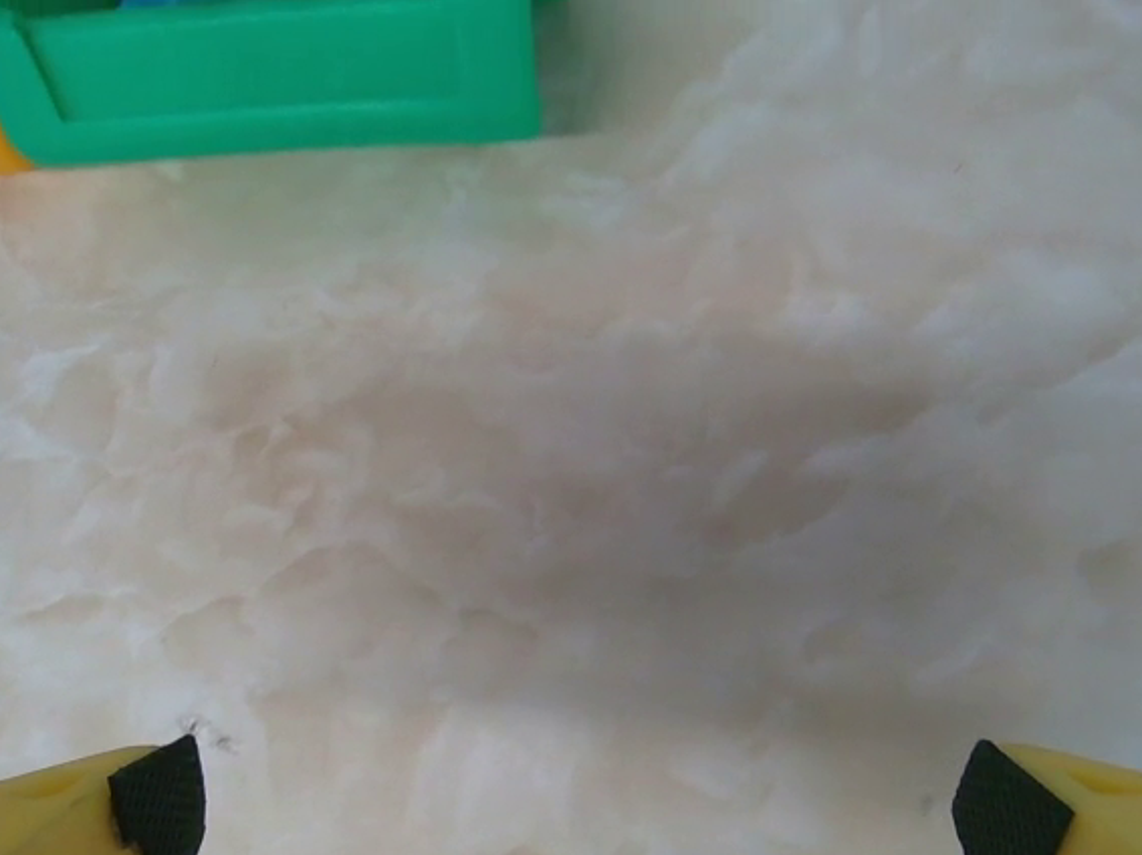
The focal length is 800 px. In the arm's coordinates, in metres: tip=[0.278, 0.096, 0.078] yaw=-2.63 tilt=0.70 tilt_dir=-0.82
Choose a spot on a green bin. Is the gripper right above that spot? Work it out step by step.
Green bin: at (291, 85)
Where the gripper would land: (642, 736)
Gap right in the picture ≈ -0.062 m
Gap up in the picture ≈ 0.128 m
Picture right, in the arm's axes = (cos(yaw), sin(yaw)) = (cos(-2.63), sin(-2.63)) = (-0.872, -0.490)
Picture up, in the arm's axes = (-sin(yaw), cos(yaw)) = (0.490, -0.872)
Move = gap right · picture right + gap up · picture up = -0.062 · (-0.872, -0.490) + 0.128 · (0.490, -0.872) = (0.117, -0.081) m
Goal = tip + move = (0.278, 0.096) + (0.117, -0.081) = (0.395, 0.015) m
Distance to move = √(0.117² + (-0.081)²) = 0.142 m
Lined up (within 0.02 m)? 0.142 ≥ 0.02, so no
